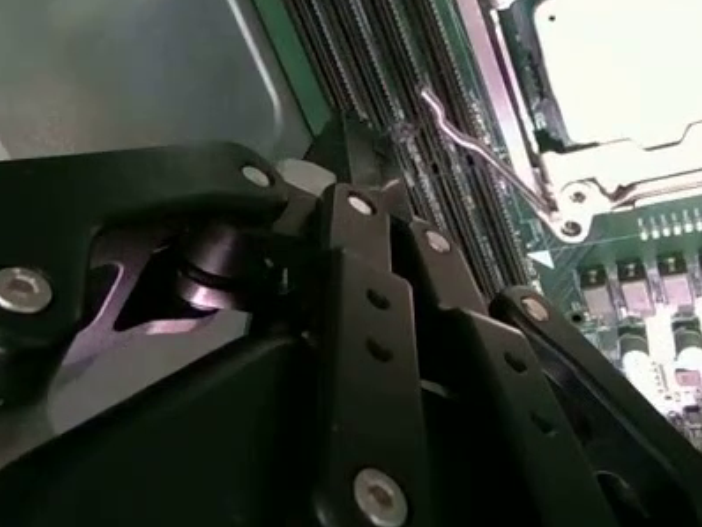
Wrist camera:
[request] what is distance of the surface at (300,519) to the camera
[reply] about 65 mm
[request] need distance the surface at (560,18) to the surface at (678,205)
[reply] about 62 mm
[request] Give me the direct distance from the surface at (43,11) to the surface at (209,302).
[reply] about 66 mm
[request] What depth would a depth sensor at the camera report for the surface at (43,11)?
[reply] about 124 mm
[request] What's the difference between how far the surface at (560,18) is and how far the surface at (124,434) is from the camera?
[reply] about 97 mm
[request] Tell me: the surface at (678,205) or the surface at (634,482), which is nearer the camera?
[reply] the surface at (634,482)
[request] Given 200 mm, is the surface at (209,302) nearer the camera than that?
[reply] yes
